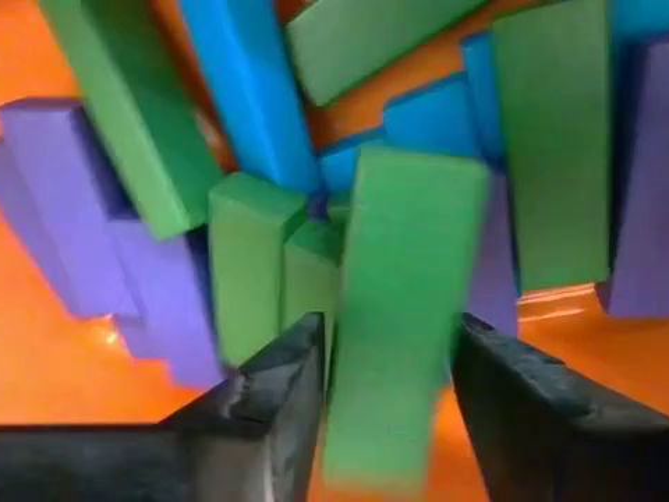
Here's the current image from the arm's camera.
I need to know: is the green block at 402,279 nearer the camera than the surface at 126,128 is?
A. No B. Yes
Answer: B
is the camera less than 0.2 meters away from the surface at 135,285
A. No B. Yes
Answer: B
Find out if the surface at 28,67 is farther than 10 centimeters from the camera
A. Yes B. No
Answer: A
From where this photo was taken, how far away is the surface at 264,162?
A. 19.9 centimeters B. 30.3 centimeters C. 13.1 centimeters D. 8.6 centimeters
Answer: C
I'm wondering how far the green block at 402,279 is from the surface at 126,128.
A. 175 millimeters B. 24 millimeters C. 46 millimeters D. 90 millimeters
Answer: D
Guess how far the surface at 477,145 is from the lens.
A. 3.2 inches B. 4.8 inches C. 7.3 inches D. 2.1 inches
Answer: B
